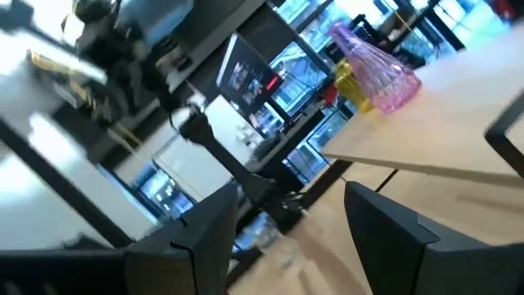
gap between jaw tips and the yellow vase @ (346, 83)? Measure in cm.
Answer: 40
